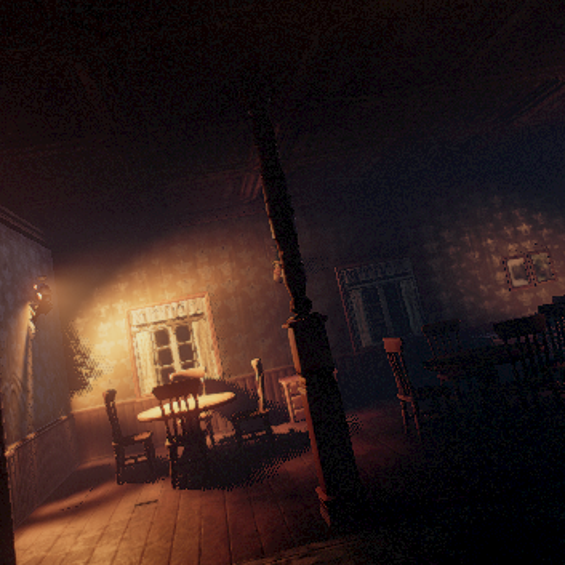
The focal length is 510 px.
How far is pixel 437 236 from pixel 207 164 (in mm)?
5346

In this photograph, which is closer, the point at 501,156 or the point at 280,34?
the point at 280,34

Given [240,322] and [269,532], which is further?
[240,322]

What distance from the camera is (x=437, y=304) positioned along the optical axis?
1011cm

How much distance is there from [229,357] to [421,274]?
4.01 metres

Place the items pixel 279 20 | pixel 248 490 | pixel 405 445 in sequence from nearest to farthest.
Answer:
pixel 279 20, pixel 248 490, pixel 405 445

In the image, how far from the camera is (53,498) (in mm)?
6919

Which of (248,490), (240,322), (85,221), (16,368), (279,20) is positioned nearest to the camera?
(279,20)

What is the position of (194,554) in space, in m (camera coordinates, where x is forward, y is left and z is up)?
(4.34, 0.73, -2.17)

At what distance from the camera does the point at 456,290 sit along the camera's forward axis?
10193 mm

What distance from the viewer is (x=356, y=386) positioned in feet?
31.8

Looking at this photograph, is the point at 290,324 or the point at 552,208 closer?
the point at 290,324

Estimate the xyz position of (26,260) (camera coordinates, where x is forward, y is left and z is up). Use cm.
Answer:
(769, 398, 36)

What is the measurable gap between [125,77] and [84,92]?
413 mm

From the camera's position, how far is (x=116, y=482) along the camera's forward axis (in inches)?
281

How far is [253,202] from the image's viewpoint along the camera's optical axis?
9625 mm

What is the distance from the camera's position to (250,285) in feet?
31.5

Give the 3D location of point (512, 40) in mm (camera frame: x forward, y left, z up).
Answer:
(5121, -2322, 2457)

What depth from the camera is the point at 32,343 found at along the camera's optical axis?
293 inches

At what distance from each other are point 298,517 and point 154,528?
1446 mm

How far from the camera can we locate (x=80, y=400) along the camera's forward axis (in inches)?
354

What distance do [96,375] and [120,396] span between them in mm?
562

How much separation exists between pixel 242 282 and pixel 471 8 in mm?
6256
